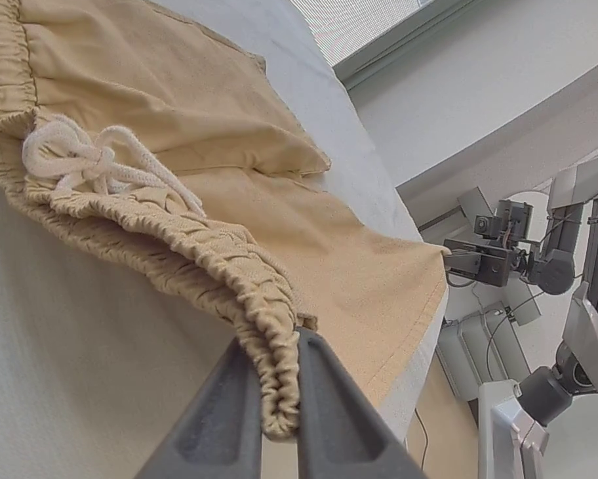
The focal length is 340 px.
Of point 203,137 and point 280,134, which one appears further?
point 280,134

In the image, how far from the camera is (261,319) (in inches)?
3.22

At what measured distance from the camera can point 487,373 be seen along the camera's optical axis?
2311 mm

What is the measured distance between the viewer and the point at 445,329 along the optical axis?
8.472 feet

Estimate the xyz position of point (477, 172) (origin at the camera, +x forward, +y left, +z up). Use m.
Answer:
(2.509, -1.426, 0.473)

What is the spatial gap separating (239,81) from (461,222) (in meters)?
2.50

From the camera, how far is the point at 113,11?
0.20 m

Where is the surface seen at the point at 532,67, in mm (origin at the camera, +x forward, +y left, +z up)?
(1661, -1450, 951)

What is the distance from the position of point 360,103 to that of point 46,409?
7.502 ft

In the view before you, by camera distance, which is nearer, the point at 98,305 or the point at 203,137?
the point at 98,305

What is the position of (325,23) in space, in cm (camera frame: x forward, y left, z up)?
(167.0, -17.1, 121.2)

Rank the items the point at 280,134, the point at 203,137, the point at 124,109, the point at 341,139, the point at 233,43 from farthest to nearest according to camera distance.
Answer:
1. the point at 341,139
2. the point at 233,43
3. the point at 280,134
4. the point at 203,137
5. the point at 124,109

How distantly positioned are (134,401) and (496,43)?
240.3 centimetres

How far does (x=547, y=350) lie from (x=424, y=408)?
1.22 metres

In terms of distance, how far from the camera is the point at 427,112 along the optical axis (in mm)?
1960

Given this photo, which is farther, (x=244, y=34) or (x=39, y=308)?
(x=244, y=34)

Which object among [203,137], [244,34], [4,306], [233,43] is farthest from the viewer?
[244,34]

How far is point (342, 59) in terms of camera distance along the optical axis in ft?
6.48

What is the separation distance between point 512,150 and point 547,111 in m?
0.48

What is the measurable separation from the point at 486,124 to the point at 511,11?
0.78 metres

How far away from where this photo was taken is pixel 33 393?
117 mm

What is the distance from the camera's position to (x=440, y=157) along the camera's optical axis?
1968 millimetres

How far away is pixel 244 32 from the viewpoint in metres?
0.54
